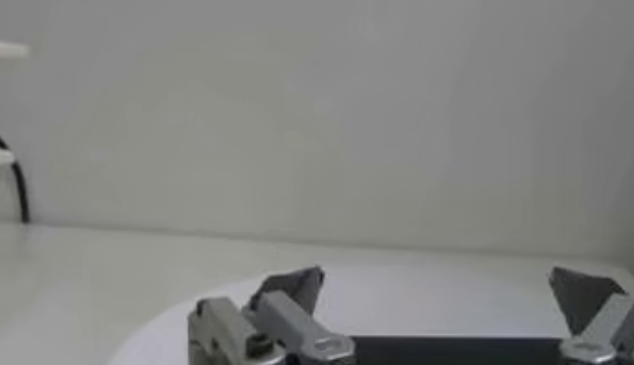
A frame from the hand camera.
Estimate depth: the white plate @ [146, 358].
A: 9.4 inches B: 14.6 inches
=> B
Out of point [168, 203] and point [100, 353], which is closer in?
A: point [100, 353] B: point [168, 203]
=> A
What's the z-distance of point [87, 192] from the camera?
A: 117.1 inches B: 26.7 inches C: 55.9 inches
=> B
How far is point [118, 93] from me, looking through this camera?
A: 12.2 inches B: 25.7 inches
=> B
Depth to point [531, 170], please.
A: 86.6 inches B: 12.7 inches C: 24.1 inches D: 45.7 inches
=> C
